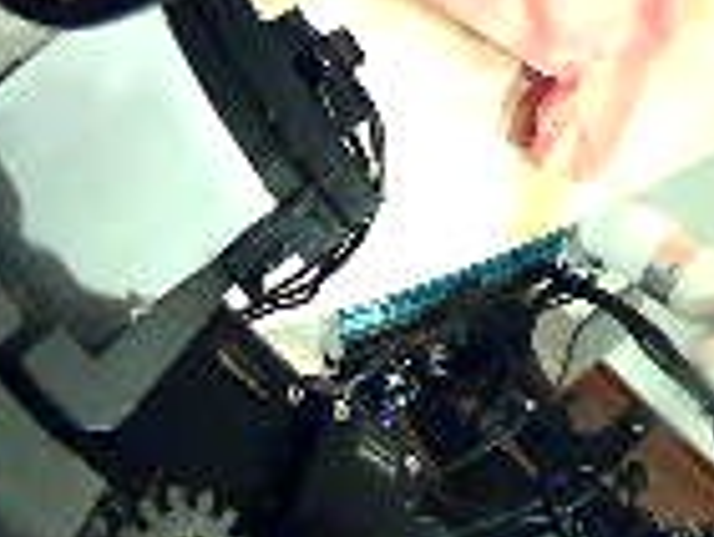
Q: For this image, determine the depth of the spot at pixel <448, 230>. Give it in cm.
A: 33.8
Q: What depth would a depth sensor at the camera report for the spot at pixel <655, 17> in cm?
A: 25.5
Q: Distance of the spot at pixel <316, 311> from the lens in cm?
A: 35.7
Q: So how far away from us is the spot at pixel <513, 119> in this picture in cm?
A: 28.0
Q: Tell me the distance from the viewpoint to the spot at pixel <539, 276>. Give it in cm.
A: 52.5
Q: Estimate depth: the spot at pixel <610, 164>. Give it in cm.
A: 37.0
